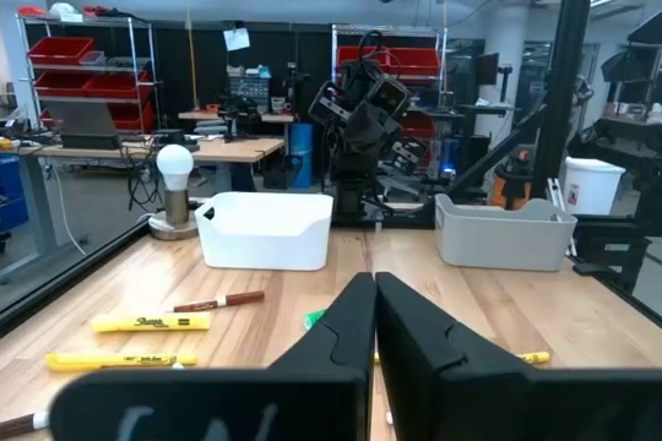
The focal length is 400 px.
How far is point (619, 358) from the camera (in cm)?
40.7
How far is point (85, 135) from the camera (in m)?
1.998
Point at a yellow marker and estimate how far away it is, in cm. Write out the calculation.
Position in the image: (191, 320)
Endpoints: (92, 324), (208, 320)
Apparent span = √((208 - 92)² + (324 - 320)²) = 116 px
Real span ≈ 12.7 cm
Distance from the camera = focal length · real span / apparent span = 400 · 12.7 / 116 = 43.8 cm
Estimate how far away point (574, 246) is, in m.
0.764
